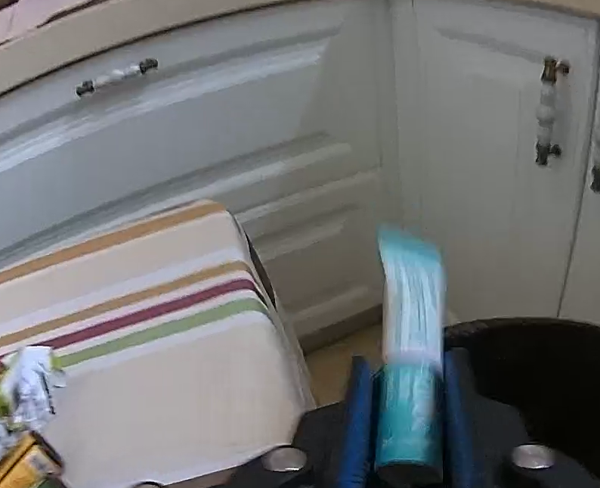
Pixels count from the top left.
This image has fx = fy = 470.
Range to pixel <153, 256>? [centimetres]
About 32.8 centimetres from the camera.
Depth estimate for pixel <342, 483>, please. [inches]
Looks like 2.9 inches.
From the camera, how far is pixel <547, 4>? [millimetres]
Depth: 351 millimetres.
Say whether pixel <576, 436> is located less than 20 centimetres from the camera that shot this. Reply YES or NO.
NO
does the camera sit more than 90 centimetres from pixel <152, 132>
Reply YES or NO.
NO
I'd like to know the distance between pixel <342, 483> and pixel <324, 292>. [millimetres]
My estimate is 846 millimetres.
